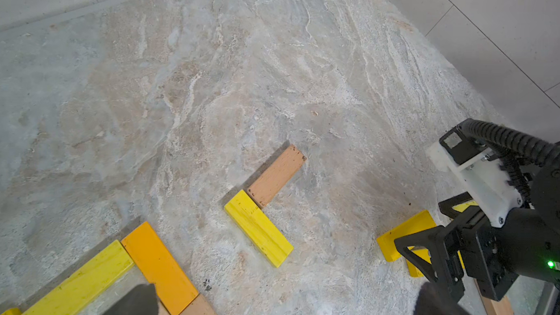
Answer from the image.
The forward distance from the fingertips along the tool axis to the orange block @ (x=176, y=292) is 11 cm.
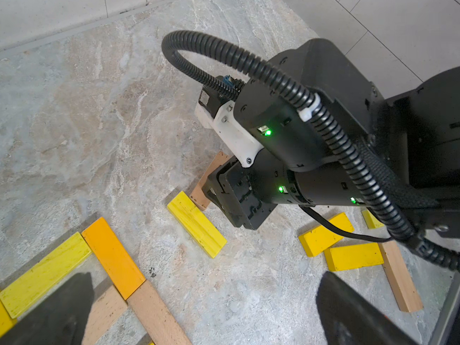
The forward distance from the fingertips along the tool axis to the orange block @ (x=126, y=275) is 12 cm.
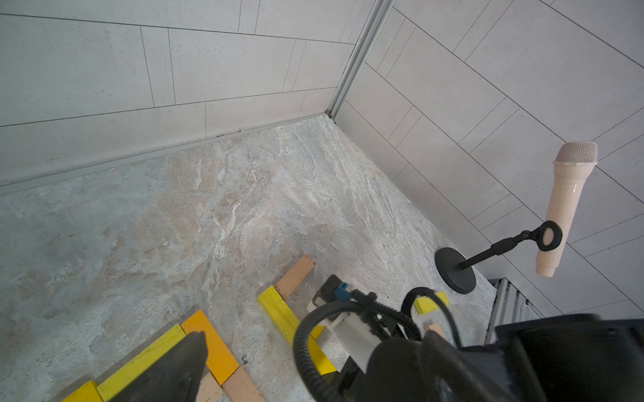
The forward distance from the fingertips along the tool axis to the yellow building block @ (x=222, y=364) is 11 cm.
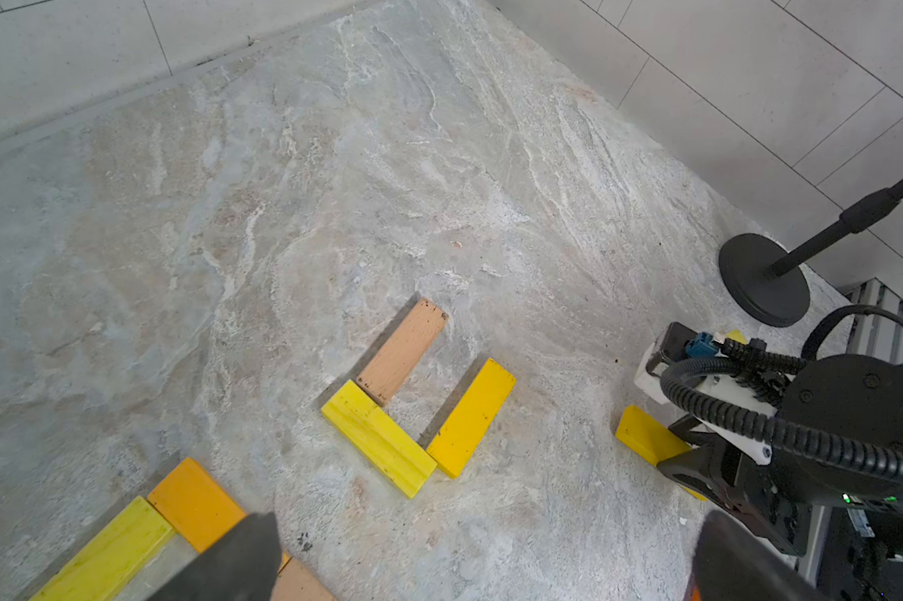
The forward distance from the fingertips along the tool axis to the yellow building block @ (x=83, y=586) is 8 cm.
